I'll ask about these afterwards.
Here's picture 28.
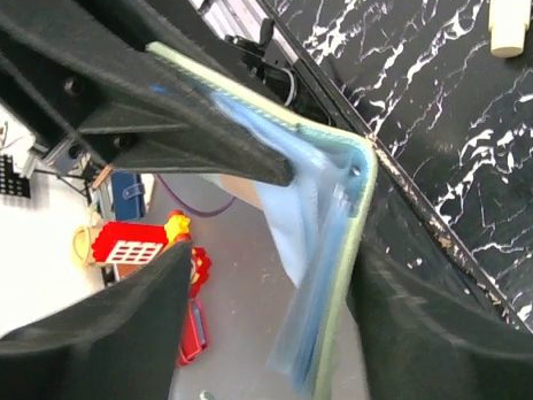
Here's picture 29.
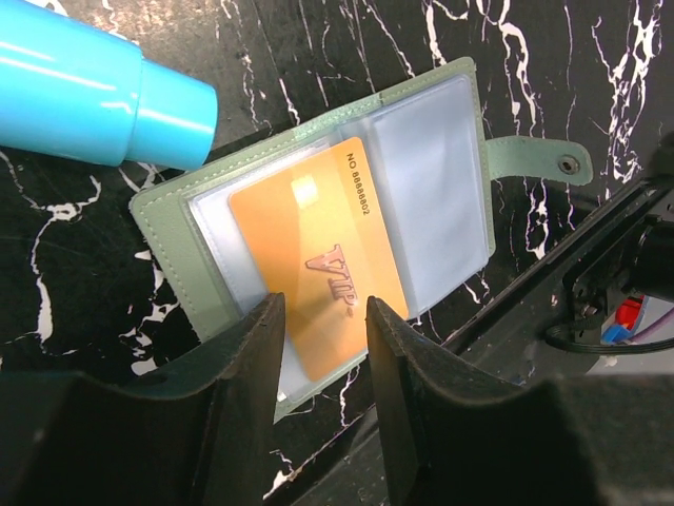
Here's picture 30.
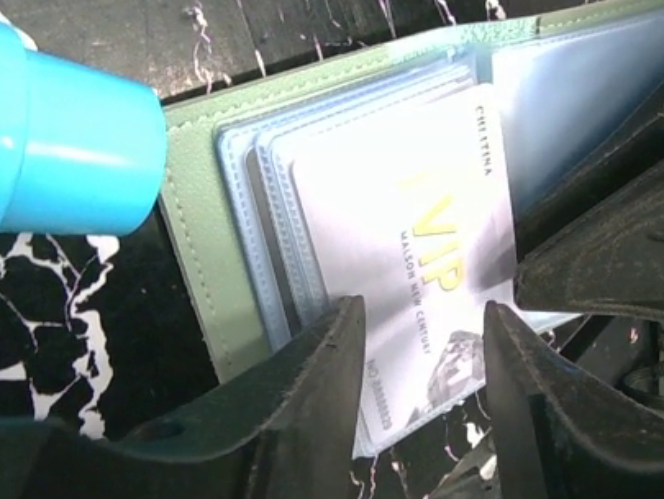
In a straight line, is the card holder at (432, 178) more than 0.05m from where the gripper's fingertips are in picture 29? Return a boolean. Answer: true
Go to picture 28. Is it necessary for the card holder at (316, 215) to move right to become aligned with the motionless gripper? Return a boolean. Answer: false
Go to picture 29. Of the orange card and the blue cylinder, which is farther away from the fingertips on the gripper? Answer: blue cylinder
